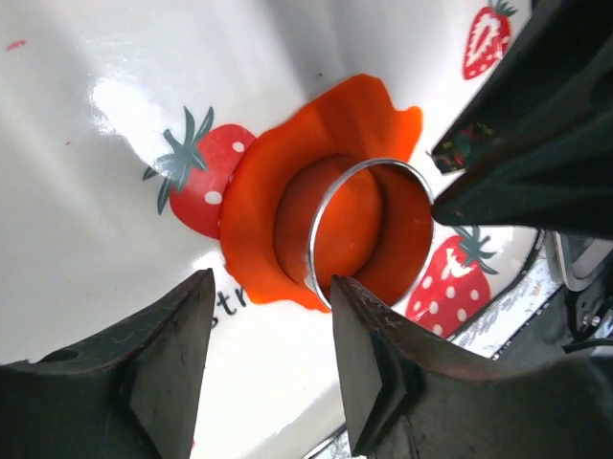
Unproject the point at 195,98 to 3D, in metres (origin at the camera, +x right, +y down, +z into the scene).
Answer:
(-0.042, -0.049, 0.152)

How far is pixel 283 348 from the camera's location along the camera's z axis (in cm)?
20.7

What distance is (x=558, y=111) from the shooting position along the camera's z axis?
114mm

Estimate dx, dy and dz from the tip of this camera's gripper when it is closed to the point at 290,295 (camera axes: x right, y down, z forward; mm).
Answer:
(4, 12, 52)

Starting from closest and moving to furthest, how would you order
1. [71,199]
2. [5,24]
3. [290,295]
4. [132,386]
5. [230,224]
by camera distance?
1. [132,386]
2. [5,24]
3. [71,199]
4. [230,224]
5. [290,295]

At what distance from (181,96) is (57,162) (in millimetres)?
49

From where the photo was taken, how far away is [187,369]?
10.1 cm

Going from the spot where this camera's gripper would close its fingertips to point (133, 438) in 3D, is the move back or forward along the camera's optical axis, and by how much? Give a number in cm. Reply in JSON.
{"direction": "back", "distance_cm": 8.4}

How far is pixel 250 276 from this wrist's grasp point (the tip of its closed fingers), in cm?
3.9

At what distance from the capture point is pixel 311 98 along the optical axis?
180mm

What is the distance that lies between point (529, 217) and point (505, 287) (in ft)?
0.581

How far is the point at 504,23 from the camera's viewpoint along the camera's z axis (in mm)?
233

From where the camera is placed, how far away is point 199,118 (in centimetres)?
15.5

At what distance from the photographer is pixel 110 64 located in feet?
0.440

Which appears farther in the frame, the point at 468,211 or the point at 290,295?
the point at 290,295

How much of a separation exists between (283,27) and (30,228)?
0.121 meters

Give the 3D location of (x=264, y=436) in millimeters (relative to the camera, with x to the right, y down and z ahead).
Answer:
(-22, 110, 216)

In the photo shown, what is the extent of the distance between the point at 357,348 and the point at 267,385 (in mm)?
121

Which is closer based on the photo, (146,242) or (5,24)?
(5,24)

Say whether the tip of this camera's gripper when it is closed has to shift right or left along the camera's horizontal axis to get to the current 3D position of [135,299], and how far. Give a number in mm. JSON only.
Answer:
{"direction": "left", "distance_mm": 56}

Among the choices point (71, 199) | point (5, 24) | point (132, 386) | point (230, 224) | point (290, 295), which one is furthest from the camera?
point (290, 295)

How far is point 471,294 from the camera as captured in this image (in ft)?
0.926

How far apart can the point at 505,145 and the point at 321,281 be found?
0.106 m

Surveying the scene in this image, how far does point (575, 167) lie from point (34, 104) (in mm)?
167

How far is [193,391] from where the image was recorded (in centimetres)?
11.1

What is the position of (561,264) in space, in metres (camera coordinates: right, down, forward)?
(0.200, 0.028, 0.335)

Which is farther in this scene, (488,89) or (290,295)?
(290,295)
